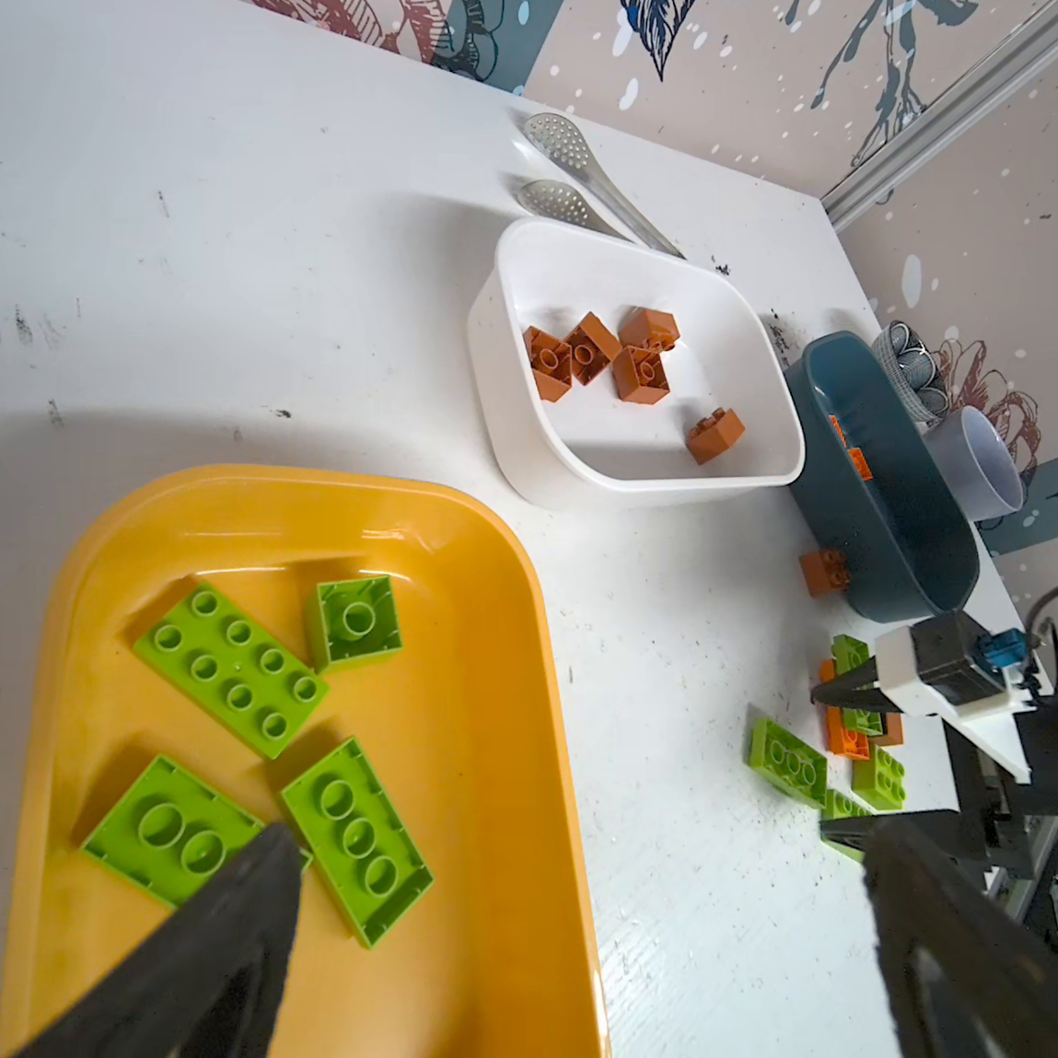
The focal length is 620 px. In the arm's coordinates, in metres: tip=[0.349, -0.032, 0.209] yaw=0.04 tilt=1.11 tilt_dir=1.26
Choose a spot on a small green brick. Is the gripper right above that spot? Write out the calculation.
Small green brick: at (209, 649)
Going straight down, the gripper lands at: (277, 875)
Gap right in the image ≈ -0.043 m
Gap up in the image ≈ 0.068 m
Image right, in the arm's axes = (cos(yaw), sin(yaw)) = (cos(0.04), sin(0.04)) = (0.999, 0.040)
Image up, in the arm's axes = (-sin(yaw), cos(yaw)) = (-0.040, 0.999)
Move = gap right × image right + gap up × image up = -0.043 × (0.999, 0.040) + 0.068 × (-0.040, 0.999) = (-0.046, 0.066) m
Target = tip + move = (0.349, -0.032) + (-0.046, 0.066) = (0.303, 0.034) m
Length of the move = √((-0.046)² + 0.066²) = 0.080 m
Lined up (within 0.02 m)? 0.080 ≥ 0.02, so no
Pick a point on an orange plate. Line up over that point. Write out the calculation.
Orange plate: at (479, 979)
Going straight down, the gripper lands at: (277, 875)
Gap right in the image ≈ 0.085 m
Gap up in the image ≈ -0.035 m
Image right, in the arm's axes = (cos(yaw), sin(yaw)) = (cos(0.04), sin(0.04)) = (0.999, 0.040)
Image up, in the arm's axes = (-sin(yaw), cos(yaw)) = (-0.040, 0.999)
Move = gap right × image right + gap up × image up = 0.085 × (0.999, 0.040) + (-0.035) × (-0.040, 0.999) = (0.086, -0.032) m
Target = tip + move = (0.349, -0.032) + (0.086, -0.032) = (0.435, -0.064) m
Length of the move = √(0.086² + (-0.032)²) = 0.092 m
Lined up before moving (within 0.02 m)? 0.092 ≥ 0.02, so no
